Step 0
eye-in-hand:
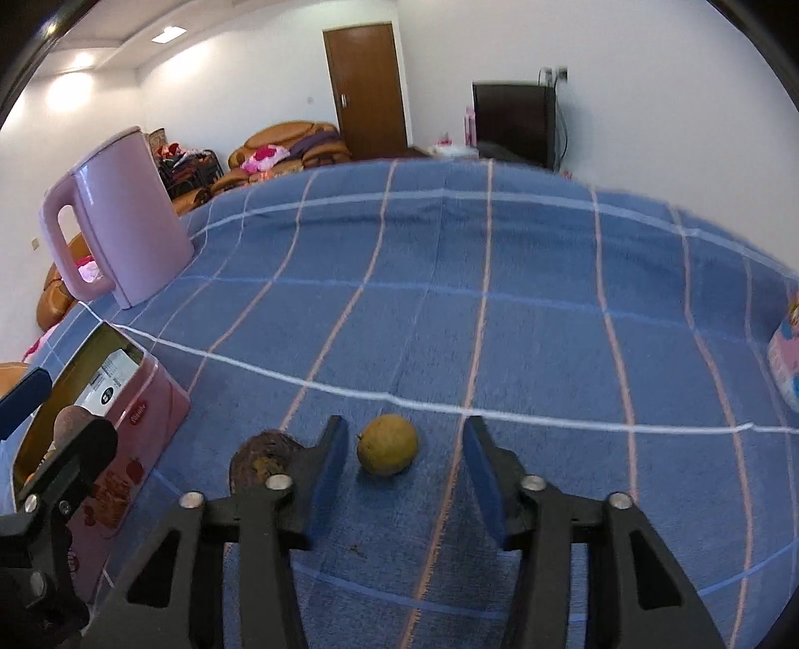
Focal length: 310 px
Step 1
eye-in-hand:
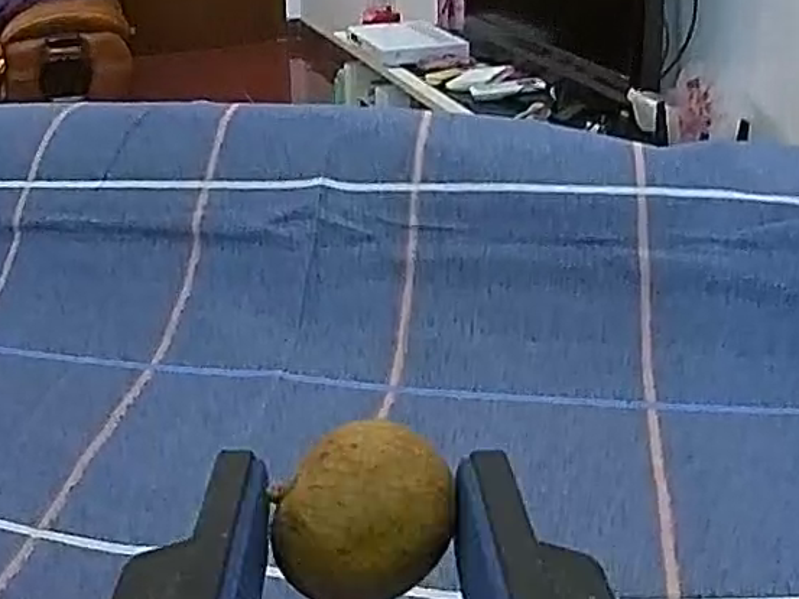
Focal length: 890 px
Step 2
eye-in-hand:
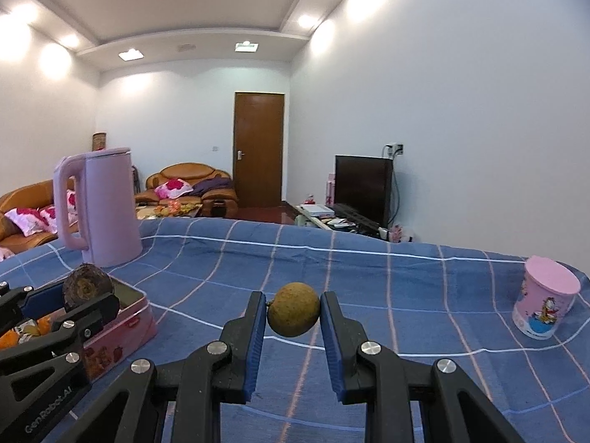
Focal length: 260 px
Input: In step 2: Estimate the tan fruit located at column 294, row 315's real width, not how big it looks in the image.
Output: 22 mm
